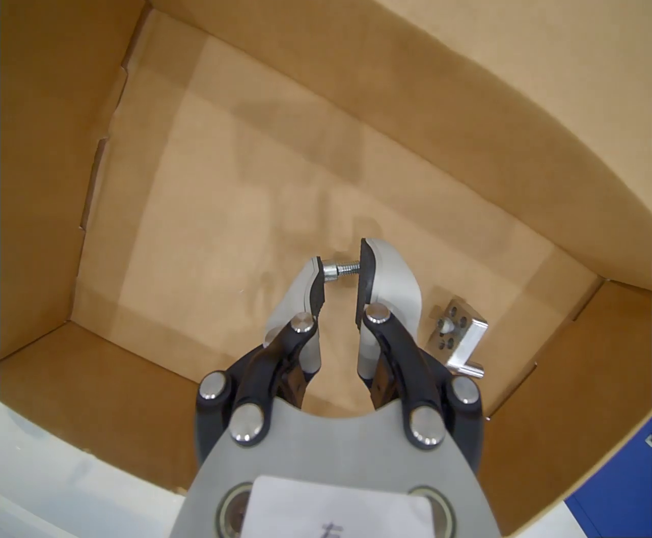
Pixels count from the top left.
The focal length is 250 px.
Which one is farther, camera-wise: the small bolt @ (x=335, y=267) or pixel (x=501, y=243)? Pixel (x=501, y=243).
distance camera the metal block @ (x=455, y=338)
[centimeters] About 14.2 centimeters.
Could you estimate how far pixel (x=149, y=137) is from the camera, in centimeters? About 12.4 centimeters.
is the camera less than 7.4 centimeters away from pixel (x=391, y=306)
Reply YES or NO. NO.
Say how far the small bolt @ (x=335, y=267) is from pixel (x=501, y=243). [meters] About 0.104 meters.
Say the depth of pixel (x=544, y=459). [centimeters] About 13.4 centimeters.
